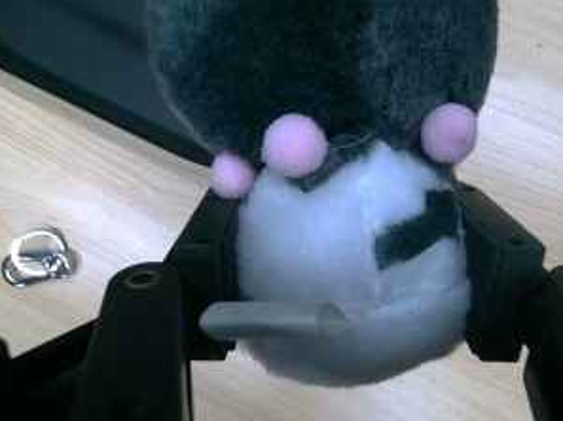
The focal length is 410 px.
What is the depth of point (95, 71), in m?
0.27
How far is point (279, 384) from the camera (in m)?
0.26
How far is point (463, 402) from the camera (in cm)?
25.5
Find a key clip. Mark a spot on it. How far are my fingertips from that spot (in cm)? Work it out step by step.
Where the fingertips would meet: pixel (339, 217), depth ≈ 11.2 cm
Key clip: pixel (31, 266), depth ≈ 27.4 cm
Ahead = object depth − fingertip depth = 27.4 − 11.2 = 16.2 cm
Right of the fingertips ≈ -19.3 cm
Down from the fingertips ≈ 4.3 cm
Total distance = √(ahead² + right² + down²) = √(16.2² + (-19.3)² + 4.3²) = 25.6 cm
